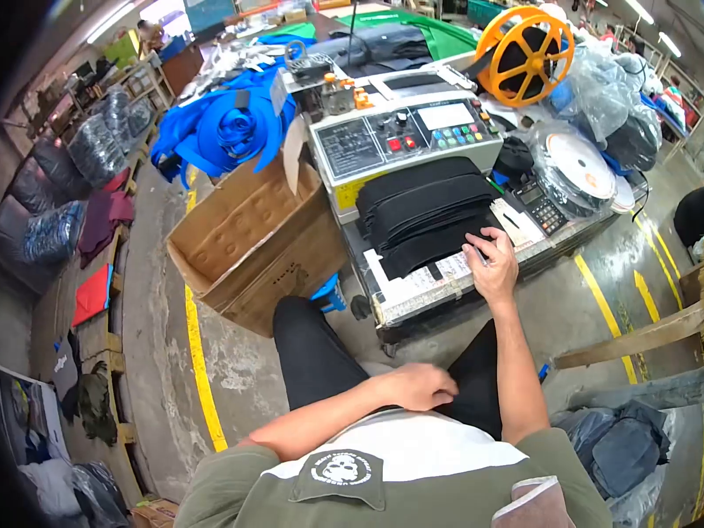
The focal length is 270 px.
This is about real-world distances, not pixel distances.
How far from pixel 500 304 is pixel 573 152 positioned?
21.31 inches

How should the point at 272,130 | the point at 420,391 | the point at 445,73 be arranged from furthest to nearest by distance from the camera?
the point at 272,130 → the point at 445,73 → the point at 420,391

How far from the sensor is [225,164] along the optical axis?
2.280ft

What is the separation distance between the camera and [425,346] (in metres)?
1.094

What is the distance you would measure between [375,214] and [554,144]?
1.940ft

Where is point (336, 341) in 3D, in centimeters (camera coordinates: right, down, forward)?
(-3.9, 17.9, 61.4)

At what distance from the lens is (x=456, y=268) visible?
505 millimetres

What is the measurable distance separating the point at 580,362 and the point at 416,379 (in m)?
1.200

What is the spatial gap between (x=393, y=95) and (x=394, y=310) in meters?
0.462

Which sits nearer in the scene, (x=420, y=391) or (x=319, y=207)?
(x=420, y=391)

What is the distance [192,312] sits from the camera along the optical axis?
1299 mm

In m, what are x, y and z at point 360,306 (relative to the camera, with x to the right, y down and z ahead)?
(0.019, 0.101, 0.647)

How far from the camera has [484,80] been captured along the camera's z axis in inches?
23.27

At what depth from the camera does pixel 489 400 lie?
53.2cm

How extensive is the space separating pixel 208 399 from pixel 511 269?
1390mm

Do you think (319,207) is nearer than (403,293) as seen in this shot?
No

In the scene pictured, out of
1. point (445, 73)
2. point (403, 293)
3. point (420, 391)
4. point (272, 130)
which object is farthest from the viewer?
point (272, 130)

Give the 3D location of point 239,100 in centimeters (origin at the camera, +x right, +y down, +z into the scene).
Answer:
(-33.4, -46.0, 62.0)

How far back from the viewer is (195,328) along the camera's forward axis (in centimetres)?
127.2

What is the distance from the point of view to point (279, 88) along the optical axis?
18.06 inches

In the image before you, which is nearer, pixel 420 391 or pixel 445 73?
pixel 420 391

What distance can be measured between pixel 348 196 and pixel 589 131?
0.778m

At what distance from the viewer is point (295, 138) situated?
23.15 inches
